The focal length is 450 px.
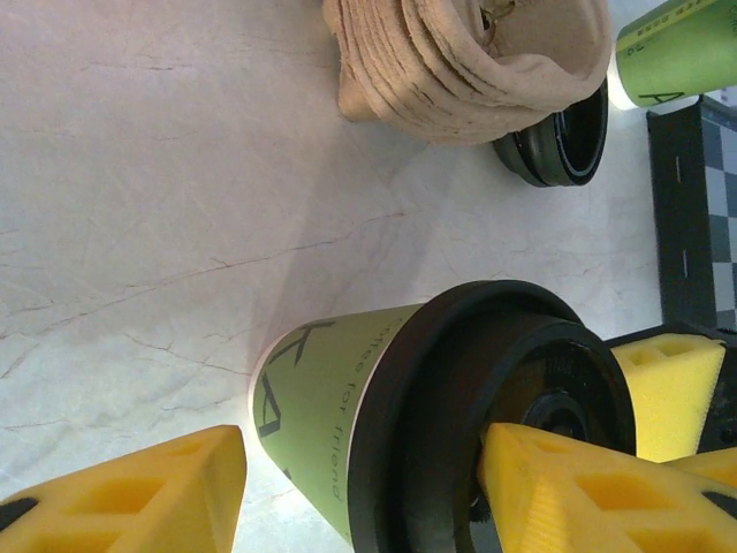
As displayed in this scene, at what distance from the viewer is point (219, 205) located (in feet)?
0.604

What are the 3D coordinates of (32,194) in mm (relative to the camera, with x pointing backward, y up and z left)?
(-149, 28, 110)

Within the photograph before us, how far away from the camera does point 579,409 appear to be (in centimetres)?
11.3

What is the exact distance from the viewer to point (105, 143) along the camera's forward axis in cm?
16.2

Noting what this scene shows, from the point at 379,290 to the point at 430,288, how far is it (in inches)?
1.34

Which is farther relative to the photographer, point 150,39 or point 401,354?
point 150,39

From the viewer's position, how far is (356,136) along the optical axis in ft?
0.734

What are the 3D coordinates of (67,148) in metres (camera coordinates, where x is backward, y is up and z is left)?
(-0.155, 0.045, 0.102)

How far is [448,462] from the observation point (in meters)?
0.085

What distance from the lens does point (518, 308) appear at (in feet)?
0.387

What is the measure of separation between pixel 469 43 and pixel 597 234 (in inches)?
10.10

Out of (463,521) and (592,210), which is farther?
(592,210)

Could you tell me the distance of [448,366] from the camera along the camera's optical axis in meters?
0.096

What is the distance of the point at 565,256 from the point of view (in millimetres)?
319

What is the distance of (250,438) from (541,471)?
0.468ft

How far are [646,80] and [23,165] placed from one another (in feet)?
1.294

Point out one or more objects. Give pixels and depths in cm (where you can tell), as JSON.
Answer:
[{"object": "loose black lid", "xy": [564, 133]}, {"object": "cup", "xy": [328, 403], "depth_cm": 11.5}]

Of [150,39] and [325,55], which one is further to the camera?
[325,55]
